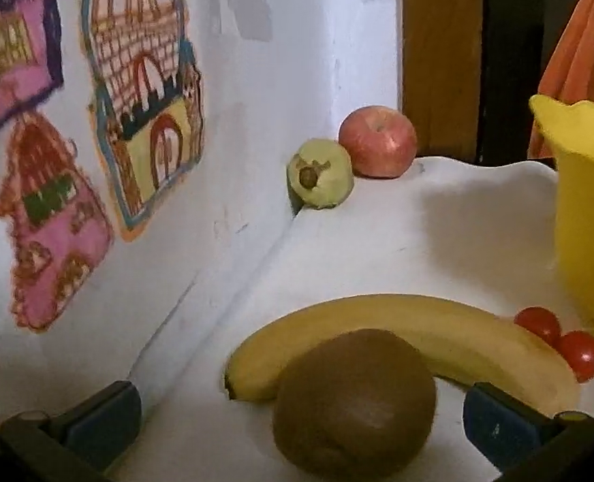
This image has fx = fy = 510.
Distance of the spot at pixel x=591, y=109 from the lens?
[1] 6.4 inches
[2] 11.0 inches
2
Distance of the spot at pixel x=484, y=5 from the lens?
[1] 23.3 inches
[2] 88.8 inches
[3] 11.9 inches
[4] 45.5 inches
1
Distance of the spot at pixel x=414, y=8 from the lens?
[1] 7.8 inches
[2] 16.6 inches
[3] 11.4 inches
2
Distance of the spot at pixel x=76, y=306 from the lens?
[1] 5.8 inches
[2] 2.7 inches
1
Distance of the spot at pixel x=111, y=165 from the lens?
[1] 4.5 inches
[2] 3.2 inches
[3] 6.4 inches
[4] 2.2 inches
3
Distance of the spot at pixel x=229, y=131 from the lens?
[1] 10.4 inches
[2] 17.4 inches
1
